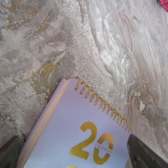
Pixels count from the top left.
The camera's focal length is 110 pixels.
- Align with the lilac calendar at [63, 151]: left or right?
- Left
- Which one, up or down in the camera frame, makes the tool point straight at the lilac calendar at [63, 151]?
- Down
